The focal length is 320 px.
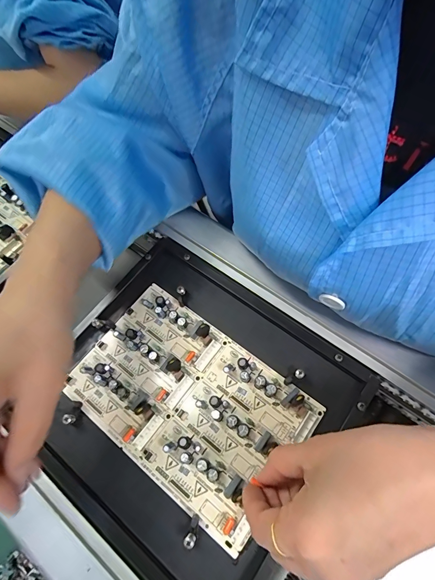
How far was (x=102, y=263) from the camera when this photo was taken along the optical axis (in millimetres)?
296

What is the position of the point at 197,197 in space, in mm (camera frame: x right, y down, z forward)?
(-22, -102, 359)

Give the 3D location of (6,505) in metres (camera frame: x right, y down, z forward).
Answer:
(-0.117, 0.119, 0.179)

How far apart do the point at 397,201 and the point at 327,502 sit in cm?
16.3

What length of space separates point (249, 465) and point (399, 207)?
0.750 ft

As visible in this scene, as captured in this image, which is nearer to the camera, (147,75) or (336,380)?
(147,75)

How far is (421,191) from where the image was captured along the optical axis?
0.552 ft

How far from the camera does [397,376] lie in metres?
0.295

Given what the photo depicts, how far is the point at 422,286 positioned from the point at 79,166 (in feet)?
0.854

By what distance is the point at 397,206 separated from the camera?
17.7cm

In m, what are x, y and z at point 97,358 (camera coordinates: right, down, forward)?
(-0.118, 0.068, 0.320)

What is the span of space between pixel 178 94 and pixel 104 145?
0.071m

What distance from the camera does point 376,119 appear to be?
169mm

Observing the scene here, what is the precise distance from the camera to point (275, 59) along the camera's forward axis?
0.624ft

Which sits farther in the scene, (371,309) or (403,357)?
(403,357)

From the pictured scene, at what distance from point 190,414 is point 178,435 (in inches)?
0.79

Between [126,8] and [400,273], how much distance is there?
0.919 ft

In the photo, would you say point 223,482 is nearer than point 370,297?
No

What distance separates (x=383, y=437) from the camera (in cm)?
18.4

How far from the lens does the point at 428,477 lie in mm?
164

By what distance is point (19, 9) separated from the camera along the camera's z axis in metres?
0.340
